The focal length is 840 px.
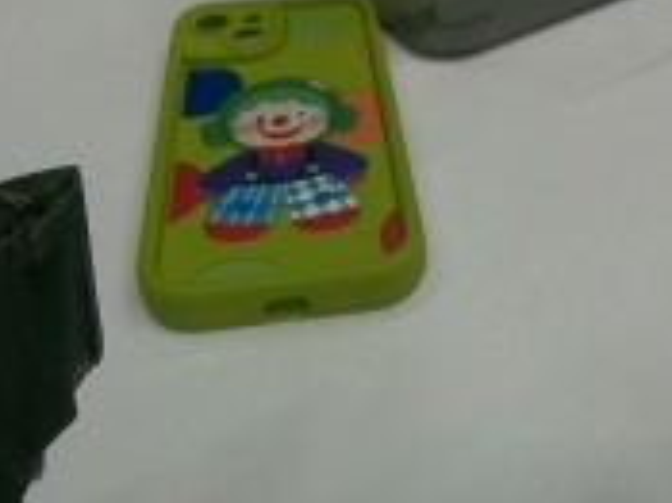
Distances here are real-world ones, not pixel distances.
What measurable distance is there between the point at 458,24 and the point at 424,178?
69 millimetres

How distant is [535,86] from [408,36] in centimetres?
5.2

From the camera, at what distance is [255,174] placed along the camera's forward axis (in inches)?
9.75

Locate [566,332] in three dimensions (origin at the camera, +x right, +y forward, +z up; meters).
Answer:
(0.059, 0.210, -0.020)

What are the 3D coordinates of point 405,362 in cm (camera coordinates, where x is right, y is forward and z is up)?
(1.8, 20.9, -2.7)

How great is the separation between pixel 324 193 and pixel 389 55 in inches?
3.56

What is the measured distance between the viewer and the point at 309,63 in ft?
0.943

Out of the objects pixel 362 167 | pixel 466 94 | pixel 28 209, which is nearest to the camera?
pixel 28 209

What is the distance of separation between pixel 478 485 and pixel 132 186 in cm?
14.4

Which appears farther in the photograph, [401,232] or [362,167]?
[362,167]

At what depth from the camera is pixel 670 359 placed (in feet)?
0.659

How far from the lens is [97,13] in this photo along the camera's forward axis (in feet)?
1.139

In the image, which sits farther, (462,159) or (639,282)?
(462,159)

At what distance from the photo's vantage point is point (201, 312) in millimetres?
218

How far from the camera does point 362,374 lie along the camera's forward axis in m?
0.208

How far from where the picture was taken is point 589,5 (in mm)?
312

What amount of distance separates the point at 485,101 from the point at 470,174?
3.9 centimetres

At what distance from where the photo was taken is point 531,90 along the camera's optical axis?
0.930 ft

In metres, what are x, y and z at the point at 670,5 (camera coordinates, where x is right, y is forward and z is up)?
(0.134, 0.315, 0.098)

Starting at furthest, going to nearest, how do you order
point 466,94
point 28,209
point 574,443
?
point 466,94 > point 574,443 > point 28,209

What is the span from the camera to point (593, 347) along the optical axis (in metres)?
0.206

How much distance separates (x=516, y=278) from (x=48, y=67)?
0.651 feet

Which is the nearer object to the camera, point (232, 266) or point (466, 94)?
point (232, 266)
